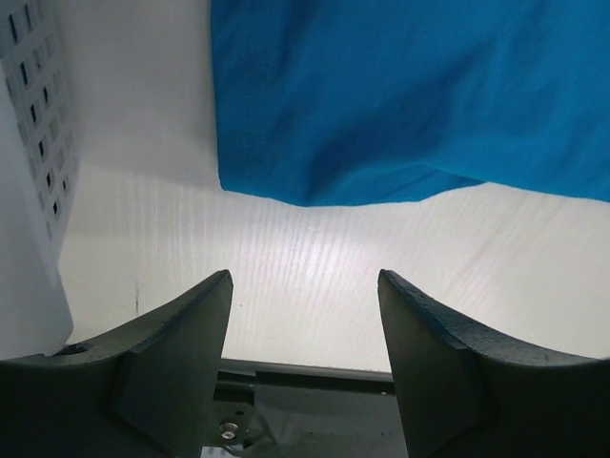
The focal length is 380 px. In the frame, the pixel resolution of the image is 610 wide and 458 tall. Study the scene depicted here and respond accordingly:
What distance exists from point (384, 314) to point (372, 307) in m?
0.09

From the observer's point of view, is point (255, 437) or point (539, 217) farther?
point (255, 437)

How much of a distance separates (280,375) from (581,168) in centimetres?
22.0

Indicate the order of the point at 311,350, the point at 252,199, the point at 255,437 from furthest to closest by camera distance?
1. the point at 255,437
2. the point at 311,350
3. the point at 252,199

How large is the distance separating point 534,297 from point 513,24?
15.7 centimetres

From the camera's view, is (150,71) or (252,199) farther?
(252,199)

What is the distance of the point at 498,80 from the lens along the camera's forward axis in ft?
0.47

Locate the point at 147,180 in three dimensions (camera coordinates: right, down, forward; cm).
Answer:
(-7.3, -2.5, 16.9)

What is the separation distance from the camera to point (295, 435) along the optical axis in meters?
0.32

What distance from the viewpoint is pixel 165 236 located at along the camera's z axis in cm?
19.0

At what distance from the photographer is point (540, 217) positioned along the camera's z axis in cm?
18.5

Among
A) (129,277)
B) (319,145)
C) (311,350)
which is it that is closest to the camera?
(319,145)

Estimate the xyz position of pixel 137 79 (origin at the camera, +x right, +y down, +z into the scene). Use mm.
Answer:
(-65, -60, 142)

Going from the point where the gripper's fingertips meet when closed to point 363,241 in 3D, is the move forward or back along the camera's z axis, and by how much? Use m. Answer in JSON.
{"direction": "forward", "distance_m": 0.045}

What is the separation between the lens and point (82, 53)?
0.14 meters

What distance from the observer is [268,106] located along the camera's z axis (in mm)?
145

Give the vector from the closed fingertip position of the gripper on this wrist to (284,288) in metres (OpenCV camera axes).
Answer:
(-0.011, 0.014, 0.065)

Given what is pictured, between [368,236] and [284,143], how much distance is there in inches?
2.65

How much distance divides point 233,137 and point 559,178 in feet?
0.47

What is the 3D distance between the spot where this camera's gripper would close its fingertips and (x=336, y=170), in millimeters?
47

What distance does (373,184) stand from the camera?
0.538 ft

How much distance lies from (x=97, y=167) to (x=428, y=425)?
0.533 feet

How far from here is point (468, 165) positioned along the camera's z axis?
0.15 metres

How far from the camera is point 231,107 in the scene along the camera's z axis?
0.14 m

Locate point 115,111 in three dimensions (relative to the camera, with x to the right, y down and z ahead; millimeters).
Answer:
(-77, -50, 149)

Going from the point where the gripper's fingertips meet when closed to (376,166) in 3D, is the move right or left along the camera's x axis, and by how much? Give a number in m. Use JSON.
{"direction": "right", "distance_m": 0.031}

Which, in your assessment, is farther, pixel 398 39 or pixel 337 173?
pixel 337 173
